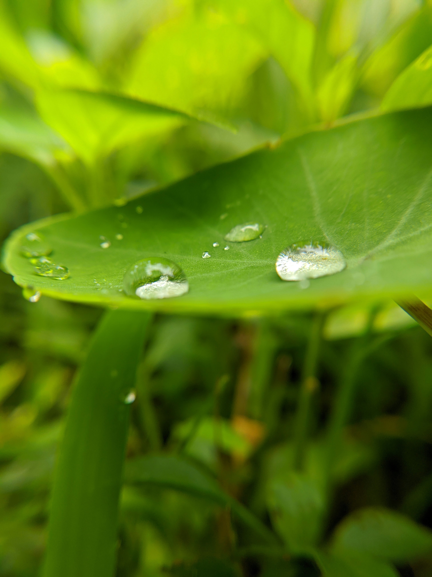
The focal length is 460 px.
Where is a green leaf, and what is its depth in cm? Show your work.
Position in the image: (189, 484)
Edges: (129, 460), (275, 539)
Size in pixels = √((275 − 129)² + (539 − 460)²) = 166 px
Physical size ≈ 1.9 cm
Distance = focal length × physical size / size in pixels = 460 × 1.9 / 166 = 5.3 cm
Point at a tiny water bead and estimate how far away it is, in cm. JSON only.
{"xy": [309, 261], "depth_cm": 4.1}
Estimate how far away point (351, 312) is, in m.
0.081
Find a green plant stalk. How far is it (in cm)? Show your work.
Position in the image: (306, 392)
Edges: (296, 468), (318, 313)
Size in pixels = √((318 − 296)² + (468 − 313)²) = 157 px
Physical size ≈ 2.5 cm
Distance = focal length × physical size / size in pixels = 460 × 2.5 / 157 = 7.3 cm
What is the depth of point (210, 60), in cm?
8.2
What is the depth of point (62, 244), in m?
0.053
